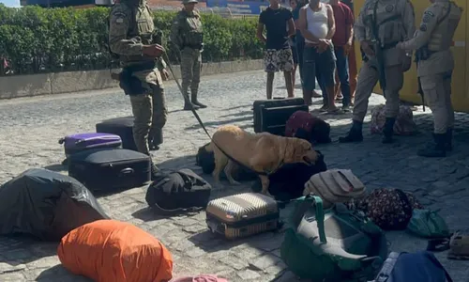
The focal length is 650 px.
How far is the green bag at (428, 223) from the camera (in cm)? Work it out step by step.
Edge pixels: (408, 222), (450, 233)
Actual size: about 30.7 cm
Size in the image = sqrt((450 - 408)^2 + (233 - 222)^2) = 43 px
Depth = focal length * actual size / size in the image = 650 * 30.7 / 43 = 464.1 cm
